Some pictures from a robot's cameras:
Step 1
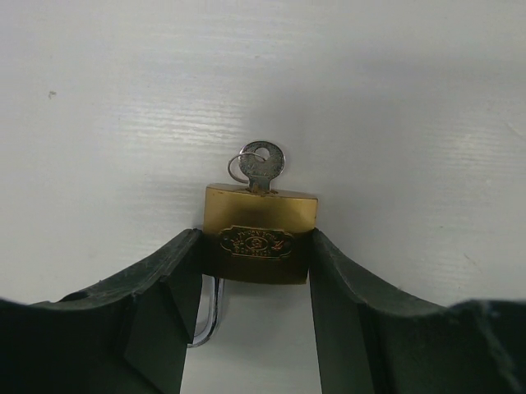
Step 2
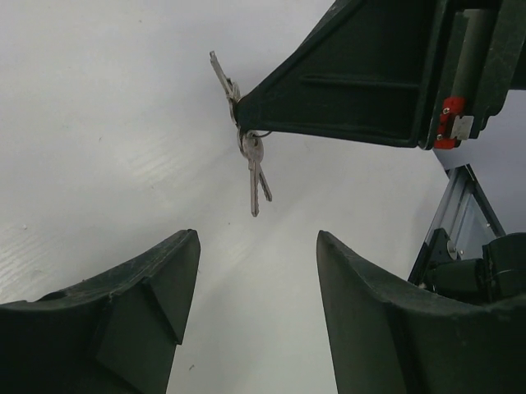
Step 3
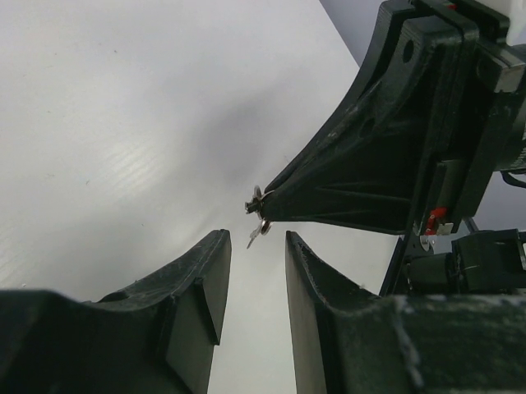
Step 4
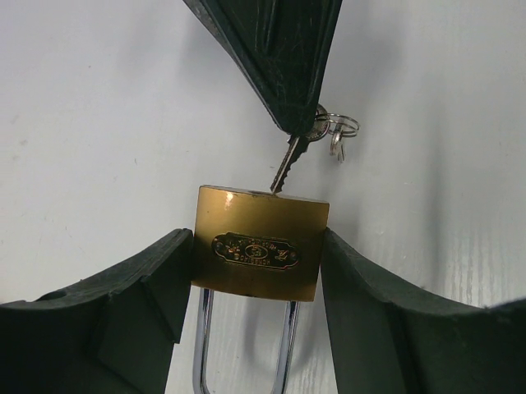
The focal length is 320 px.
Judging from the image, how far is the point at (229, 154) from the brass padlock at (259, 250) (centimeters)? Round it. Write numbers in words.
Eleven centimetres
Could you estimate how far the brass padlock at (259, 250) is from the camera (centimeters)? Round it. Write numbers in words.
Fourteen centimetres
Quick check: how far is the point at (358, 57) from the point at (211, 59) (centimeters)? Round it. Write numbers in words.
Eleven centimetres
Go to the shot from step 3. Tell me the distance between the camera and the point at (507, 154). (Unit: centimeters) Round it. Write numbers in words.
Fourteen centimetres
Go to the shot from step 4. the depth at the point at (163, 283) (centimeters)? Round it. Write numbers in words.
Eleven centimetres
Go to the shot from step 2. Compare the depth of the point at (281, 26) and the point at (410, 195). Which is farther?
The point at (410, 195)
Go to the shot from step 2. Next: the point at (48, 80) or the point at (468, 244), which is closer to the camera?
The point at (48, 80)
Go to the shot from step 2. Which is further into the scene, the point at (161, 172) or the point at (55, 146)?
The point at (161, 172)
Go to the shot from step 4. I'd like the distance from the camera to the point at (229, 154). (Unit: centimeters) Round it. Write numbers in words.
Twenty-three centimetres
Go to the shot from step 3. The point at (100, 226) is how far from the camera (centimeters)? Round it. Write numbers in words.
Twenty-two centimetres
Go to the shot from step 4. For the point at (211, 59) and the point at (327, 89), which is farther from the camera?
The point at (211, 59)
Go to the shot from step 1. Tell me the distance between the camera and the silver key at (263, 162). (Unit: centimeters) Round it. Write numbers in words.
Fourteen centimetres
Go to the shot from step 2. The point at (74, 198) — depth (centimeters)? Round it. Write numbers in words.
Twenty centimetres
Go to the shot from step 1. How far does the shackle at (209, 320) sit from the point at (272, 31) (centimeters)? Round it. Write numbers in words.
Fourteen centimetres
